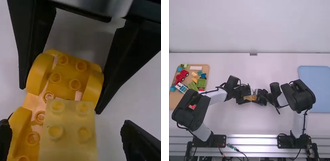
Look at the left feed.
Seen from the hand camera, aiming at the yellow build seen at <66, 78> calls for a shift up.
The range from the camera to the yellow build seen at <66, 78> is 125mm.
